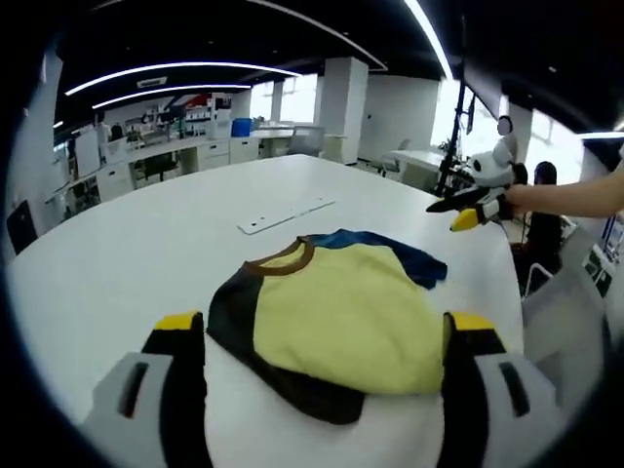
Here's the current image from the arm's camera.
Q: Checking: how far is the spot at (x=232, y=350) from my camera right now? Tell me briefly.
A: Roughly 19.3 centimeters from the viewpoint.
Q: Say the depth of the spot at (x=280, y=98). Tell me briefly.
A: The depth is 563.1 centimeters.
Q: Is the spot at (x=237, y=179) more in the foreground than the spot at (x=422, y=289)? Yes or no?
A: no
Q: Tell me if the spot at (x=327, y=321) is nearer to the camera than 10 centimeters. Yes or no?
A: no
